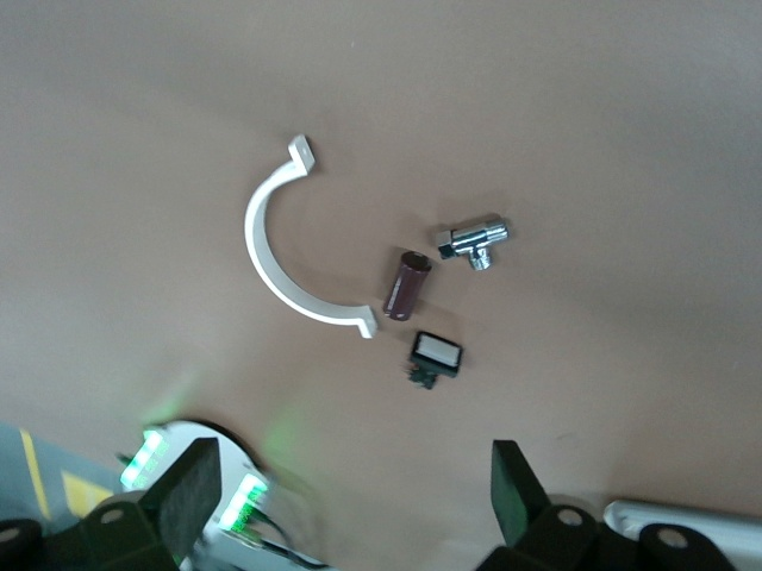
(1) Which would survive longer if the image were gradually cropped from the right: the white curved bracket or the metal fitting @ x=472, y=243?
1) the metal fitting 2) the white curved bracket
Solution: 2) the white curved bracket
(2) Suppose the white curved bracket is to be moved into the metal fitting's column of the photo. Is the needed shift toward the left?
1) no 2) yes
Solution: 1) no
